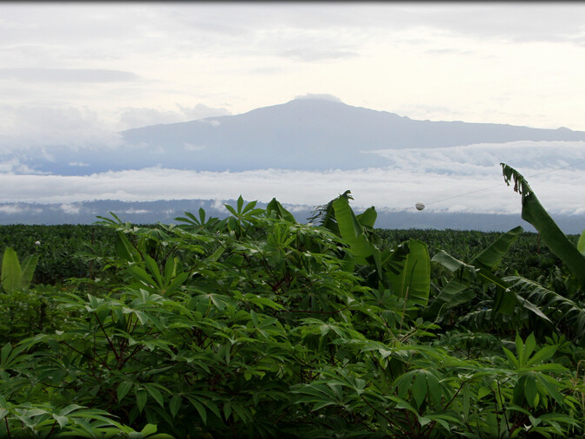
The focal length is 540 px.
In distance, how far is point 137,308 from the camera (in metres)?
2.47

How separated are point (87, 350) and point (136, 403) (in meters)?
0.41

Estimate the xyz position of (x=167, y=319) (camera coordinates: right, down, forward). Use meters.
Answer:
(-0.59, 0.48, 2.60)

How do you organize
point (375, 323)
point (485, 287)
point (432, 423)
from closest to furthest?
point (432, 423)
point (375, 323)
point (485, 287)

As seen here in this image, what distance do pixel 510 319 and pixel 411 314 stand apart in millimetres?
1971

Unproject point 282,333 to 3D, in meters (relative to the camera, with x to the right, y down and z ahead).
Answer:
(-0.05, 0.58, 2.75)

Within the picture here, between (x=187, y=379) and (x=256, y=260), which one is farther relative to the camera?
(x=256, y=260)

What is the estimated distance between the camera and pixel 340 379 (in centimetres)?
262

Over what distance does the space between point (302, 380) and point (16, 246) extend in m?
16.2

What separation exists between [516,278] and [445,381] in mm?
5552

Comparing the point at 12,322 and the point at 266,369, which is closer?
the point at 266,369

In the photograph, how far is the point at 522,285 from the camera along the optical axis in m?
7.62

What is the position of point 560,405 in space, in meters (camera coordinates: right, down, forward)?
(1.48, 1.03, 2.91)

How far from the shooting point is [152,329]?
110 inches

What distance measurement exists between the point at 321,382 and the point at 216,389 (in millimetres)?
594

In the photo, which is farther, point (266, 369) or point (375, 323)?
point (375, 323)

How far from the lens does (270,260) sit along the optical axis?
11.3 ft

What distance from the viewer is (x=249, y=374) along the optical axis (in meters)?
2.73

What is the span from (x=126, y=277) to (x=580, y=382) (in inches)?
122

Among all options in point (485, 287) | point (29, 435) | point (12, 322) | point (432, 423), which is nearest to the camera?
point (29, 435)

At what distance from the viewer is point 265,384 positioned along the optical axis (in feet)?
9.50

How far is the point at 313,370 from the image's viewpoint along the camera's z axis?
2.97m

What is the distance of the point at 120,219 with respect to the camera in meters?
4.02
